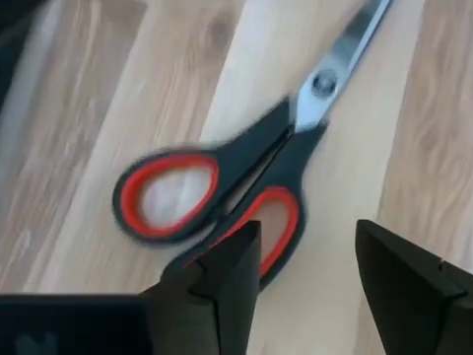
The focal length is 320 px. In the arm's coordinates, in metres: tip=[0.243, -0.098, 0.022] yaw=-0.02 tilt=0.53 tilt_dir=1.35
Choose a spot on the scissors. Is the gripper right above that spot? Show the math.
Scissors: at (278, 142)
Spot straight below the gripper: (297, 236)
Error right in the image ≈ -0.008 m
Error up in the image ≈ 0.042 m
Image right, in the arm's axes = (cos(yaw), sin(yaw)) = (cos(-0.02), sin(-0.02)) = (1.000, -0.020)
Image up, in the arm's axes = (-sin(yaw), cos(yaw)) = (0.020, 1.000)
Move = error right * image right + error up * image up = -0.008 * (1.000, -0.020) + 0.042 * (0.020, 1.000) = (-0.007, 0.042) m
Goal = tip + move = (0.243, -0.098) + (-0.007, 0.042) = (0.236, -0.056) m
Distance to move = sqrt((-0.007)^2 + 0.042^2) = 0.043 m
Lined up (within 0.02 m)? 0.043 >= 0.02, so no
